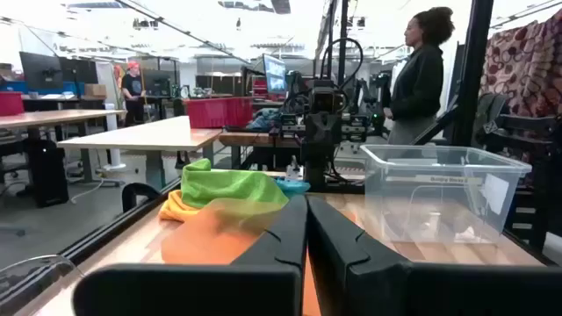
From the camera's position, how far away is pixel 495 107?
2084 mm

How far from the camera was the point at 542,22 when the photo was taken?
93.19 inches

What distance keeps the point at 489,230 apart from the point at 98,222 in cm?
280.4

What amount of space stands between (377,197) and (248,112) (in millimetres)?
1727

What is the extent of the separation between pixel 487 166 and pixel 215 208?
1.582 ft

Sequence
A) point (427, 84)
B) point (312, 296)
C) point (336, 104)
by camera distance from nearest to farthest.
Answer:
point (312, 296), point (336, 104), point (427, 84)

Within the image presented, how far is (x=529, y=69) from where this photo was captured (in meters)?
2.429

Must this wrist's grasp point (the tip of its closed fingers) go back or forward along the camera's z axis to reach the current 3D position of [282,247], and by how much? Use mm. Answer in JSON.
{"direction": "back", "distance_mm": 44}

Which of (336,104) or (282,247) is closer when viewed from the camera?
(282,247)

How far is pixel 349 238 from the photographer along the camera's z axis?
2.78 inches

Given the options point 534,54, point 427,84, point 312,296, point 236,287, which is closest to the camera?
point 236,287

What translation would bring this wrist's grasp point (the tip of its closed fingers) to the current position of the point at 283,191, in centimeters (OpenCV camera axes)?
(-0.9, 5.5, 56.0)

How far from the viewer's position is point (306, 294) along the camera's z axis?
1.206 feet

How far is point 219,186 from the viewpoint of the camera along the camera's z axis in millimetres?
615

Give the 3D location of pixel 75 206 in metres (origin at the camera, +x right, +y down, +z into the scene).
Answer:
(-2.031, 0.454, 2.750)

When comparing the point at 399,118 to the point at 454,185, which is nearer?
the point at 454,185

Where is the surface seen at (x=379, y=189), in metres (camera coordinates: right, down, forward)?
(0.170, 0.051, 0.497)

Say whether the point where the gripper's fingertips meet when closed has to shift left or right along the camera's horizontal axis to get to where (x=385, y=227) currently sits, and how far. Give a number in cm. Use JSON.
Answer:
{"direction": "right", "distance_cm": 17.5}

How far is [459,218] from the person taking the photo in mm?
495

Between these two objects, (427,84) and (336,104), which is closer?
(336,104)

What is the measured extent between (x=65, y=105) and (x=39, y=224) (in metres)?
2.069

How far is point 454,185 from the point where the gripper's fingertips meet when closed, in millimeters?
462

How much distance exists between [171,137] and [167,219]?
125.0 cm

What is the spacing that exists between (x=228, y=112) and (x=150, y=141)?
0.650 m

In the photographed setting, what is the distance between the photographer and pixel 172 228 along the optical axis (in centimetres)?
54.4

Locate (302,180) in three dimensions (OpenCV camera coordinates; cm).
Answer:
(5.5, 5.6, 79.8)

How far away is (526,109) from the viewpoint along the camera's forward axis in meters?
2.396
